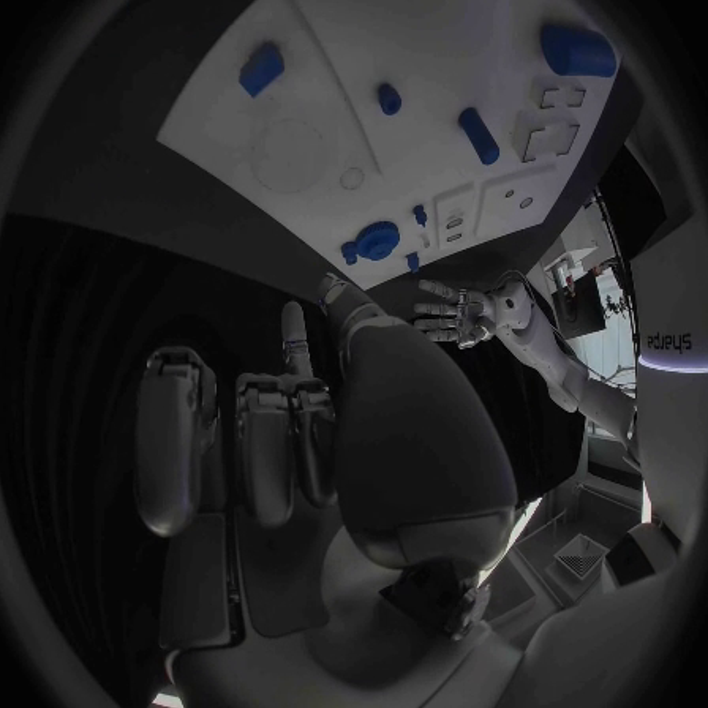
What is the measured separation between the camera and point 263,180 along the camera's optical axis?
149 mm

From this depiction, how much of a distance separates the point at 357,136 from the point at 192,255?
211mm

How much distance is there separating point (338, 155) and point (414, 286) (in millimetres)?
375

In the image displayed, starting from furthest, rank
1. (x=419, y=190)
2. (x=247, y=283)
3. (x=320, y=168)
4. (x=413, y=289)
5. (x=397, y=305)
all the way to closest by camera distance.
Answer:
(x=397, y=305) > (x=413, y=289) > (x=247, y=283) > (x=419, y=190) > (x=320, y=168)

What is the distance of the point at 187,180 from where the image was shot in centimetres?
12.0

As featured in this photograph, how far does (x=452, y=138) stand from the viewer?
131 mm

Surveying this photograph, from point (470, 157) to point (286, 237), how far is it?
0.220 metres

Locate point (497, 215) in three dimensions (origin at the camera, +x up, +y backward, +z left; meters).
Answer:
(0.167, -0.253, -0.219)

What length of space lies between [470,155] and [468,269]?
1.082 ft

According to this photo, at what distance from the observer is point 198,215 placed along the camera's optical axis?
0.155m

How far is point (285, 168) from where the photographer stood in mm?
146

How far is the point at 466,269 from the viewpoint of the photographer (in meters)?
0.450

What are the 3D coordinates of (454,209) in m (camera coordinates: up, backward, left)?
(0.148, -0.231, -0.130)

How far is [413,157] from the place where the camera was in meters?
0.148

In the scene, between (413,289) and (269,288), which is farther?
(413,289)

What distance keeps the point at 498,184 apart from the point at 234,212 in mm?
302

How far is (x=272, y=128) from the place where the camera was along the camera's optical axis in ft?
0.365

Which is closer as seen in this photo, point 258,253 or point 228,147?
point 228,147

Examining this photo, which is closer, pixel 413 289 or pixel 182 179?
pixel 182 179

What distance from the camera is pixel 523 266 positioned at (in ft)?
1.605

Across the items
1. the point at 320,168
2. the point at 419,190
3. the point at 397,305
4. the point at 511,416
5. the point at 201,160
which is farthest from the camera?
the point at 511,416

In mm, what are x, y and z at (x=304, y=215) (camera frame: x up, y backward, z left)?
(119, -204, 52)

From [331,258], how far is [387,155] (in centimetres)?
16.5
